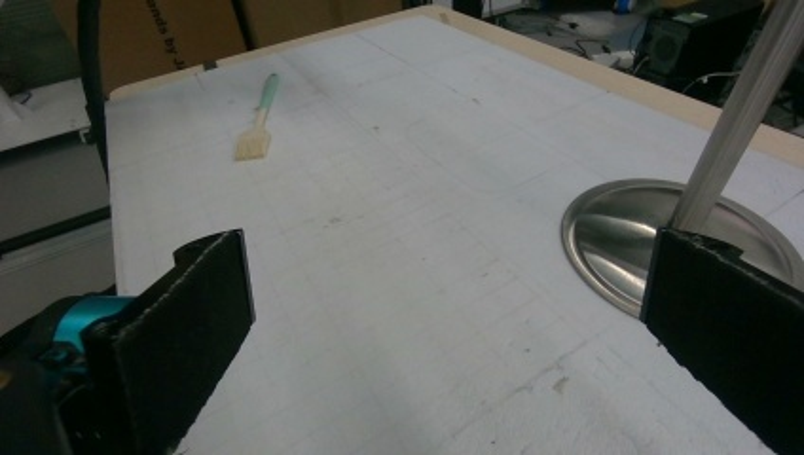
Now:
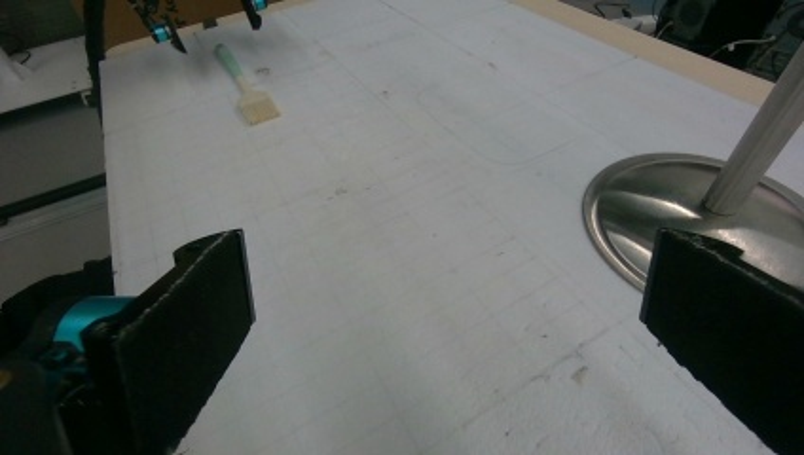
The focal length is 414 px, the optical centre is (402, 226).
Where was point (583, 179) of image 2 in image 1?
[561, 204]
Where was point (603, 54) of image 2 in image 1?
[578, 89]
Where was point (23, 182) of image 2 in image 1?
[19, 219]
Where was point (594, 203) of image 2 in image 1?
[571, 226]
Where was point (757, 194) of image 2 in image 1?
[717, 214]
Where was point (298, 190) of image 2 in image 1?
[295, 219]
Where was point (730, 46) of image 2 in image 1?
[704, 78]
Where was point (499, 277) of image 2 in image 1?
[484, 297]
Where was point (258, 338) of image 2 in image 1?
[258, 359]
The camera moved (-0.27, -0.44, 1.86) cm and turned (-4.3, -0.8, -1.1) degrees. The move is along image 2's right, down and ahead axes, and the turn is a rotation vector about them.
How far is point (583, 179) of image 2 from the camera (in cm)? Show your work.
In image 1: (561, 204)
Lens distortion: small
With the camera's turn undone = (561, 204) rotated by (4.3, 0.8, 1.1) degrees = (569, 176)
Shift in x = 569 − 583 = -14 px
Pixels from centre = 569 − 402 = 167 px
Depth = (focal length × move right − pixels from centre × move ahead) ÷ shift = (414 × (-0.27) − 167 × 1.86) ÷ (-14) = (-111.78 − 310.62) ÷ (-14) = -422.4 ÷ (-14) = 30.2 cm
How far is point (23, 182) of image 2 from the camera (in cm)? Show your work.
In image 1: (19, 219)
Lens distortion: small
With the camera's turn undone = (19, 219) rotated by (4.3, 0.8, 1.1) degrees = (28, 181)
Shift in x = 28 − 23 = 5 px, too small to triangulate
Estimated depth ≈ 139.2 cm
